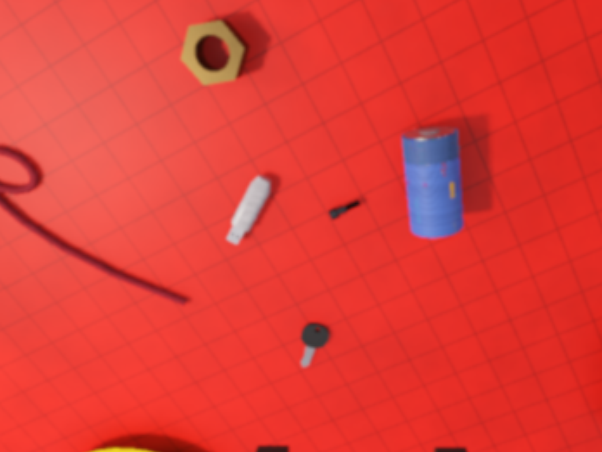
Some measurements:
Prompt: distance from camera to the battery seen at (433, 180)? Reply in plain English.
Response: Close to 296 mm.

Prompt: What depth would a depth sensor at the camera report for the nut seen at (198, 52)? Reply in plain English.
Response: Somewhere near 308 mm.

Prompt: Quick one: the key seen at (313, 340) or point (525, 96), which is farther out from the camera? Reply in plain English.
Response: Farther: the key seen at (313, 340)

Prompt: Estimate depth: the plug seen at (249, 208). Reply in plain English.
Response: Somewhere near 341 mm.

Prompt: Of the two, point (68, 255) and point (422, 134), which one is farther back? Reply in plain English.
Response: The more distant is point (68, 255).

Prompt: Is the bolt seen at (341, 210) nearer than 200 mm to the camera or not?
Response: No

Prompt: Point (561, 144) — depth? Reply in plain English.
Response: I'd estimate 310 mm.

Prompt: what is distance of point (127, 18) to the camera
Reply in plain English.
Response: The camera is 317 mm from point (127, 18).

